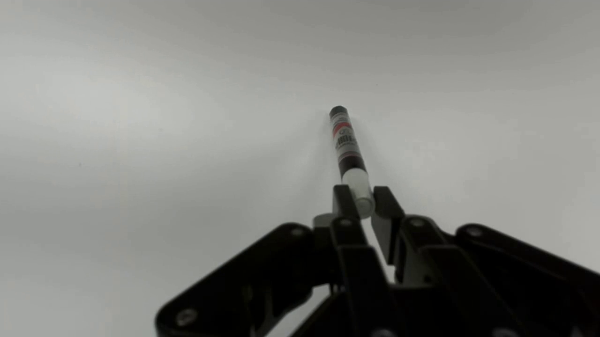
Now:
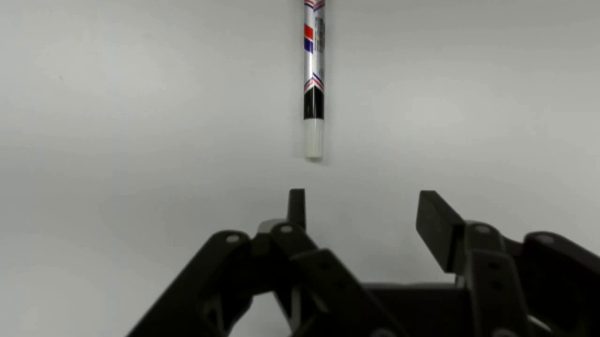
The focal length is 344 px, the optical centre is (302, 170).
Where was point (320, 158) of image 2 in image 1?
hidden
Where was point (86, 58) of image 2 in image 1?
[106, 148]
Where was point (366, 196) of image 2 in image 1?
hidden
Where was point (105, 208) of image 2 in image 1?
[110, 286]
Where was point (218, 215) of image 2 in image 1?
hidden
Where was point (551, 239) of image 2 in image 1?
on the gripper
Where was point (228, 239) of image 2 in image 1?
on the gripper
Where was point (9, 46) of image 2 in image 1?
[39, 136]
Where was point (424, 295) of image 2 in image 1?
on the gripper
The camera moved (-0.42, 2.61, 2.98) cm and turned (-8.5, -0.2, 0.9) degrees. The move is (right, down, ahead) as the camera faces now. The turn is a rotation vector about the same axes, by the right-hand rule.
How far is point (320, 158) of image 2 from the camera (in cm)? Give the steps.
In image 1: hidden, so can't triangulate
Depth by eye ~ 25.0 cm
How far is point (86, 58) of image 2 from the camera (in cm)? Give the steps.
In image 1: (106, 148)
Lens distortion: small
Corrected for the turn = (106, 148) rotated by (8.5, 0.2, -0.9) degrees = (103, 99)
Shift in y = 99 - 58 = 41 px
Pixels from centre = 99 - 170 = -71 px
Depth = (focal length * move down - pixels from centre * move ahead) / shift = (344 * 2.61 - (-71) * 2.98) / 41 = (897.84 - (-211.58)) / 41 = 1109.42 / 41 = 27.1 cm
